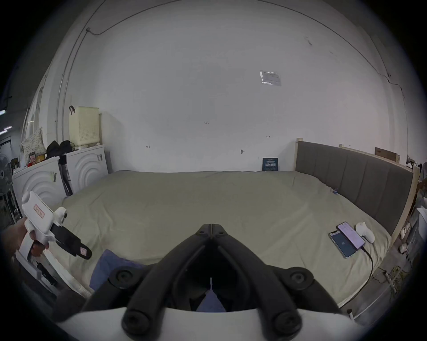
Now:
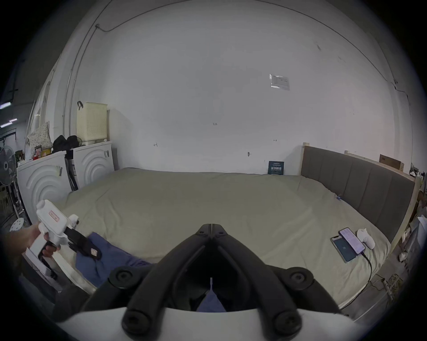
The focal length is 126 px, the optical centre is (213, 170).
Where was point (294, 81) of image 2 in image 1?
[285, 77]
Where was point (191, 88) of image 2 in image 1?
[182, 87]
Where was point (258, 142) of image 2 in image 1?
[251, 139]
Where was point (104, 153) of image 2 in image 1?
[98, 157]
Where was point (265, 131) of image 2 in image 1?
[257, 128]
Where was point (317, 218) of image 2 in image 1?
[313, 213]
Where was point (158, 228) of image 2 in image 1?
[152, 230]
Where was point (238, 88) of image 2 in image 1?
[229, 85]
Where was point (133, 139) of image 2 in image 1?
[126, 142]
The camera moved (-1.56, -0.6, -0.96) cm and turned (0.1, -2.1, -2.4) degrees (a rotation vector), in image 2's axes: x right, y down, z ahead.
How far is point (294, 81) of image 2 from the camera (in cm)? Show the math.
In image 1: (285, 77)
Lens distortion: too large to triangulate
Estimated depth ≈ 94.2 cm
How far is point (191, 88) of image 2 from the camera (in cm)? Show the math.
In image 1: (182, 87)
Lens distortion: too large to triangulate
Estimated depth ≈ 107.3 cm
